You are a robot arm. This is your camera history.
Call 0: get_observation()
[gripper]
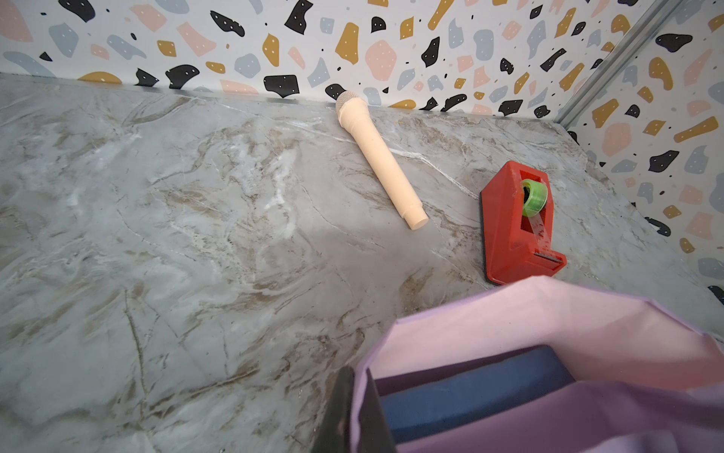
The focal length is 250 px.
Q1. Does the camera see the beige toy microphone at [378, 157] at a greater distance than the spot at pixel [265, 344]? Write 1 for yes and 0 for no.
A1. 1

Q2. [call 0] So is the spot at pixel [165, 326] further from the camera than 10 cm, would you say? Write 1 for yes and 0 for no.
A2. 1

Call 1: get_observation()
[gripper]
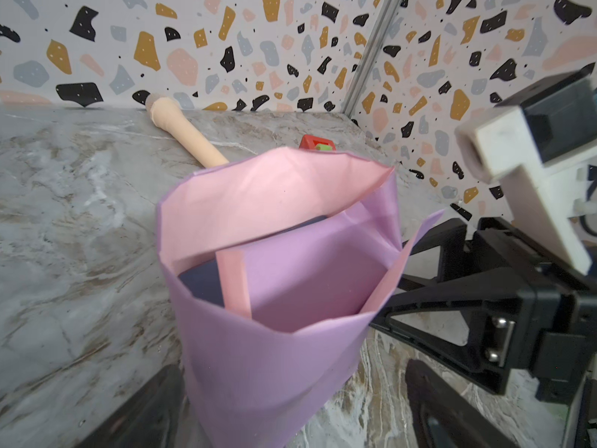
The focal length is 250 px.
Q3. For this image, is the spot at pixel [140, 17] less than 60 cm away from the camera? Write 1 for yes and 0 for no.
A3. 1

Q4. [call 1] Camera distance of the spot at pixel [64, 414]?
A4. Depth: 17.2 cm.

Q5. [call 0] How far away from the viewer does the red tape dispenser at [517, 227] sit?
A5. Its depth is about 29.8 cm.

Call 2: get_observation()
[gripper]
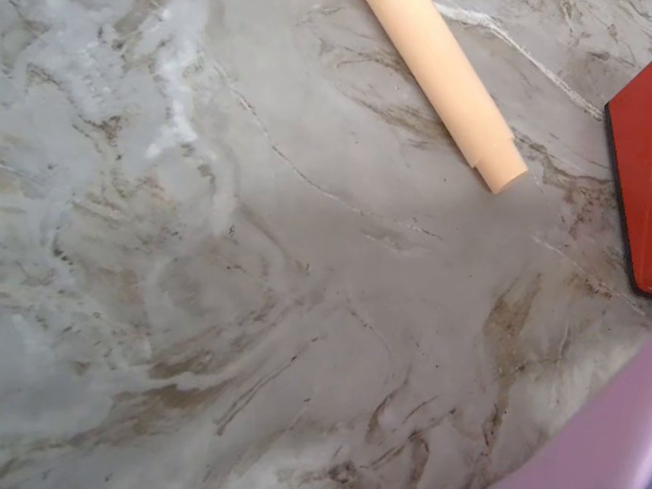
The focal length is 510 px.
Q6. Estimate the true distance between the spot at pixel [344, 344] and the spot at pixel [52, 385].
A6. roughly 11.0 cm

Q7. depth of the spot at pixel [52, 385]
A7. It's roughly 21.0 cm from the lens.

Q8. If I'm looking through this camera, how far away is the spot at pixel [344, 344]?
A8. That's 24.0 cm.

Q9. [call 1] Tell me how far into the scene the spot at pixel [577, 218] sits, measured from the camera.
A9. Somewhere near 14.4 cm.

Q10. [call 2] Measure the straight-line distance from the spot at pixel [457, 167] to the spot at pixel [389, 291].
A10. It comes to 9.3 cm.

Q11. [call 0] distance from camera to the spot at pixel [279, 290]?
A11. About 25.7 cm from the camera.

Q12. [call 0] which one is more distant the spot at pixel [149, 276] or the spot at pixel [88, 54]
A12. Looks like the spot at pixel [88, 54].

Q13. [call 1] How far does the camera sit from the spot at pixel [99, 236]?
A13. The depth is 27.1 cm.

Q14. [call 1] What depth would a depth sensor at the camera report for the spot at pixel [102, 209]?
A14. Depth: 29.5 cm.

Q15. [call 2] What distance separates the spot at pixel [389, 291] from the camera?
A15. Close to 25.6 cm.

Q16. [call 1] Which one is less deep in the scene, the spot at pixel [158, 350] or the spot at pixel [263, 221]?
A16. The spot at pixel [263, 221] sits closer.

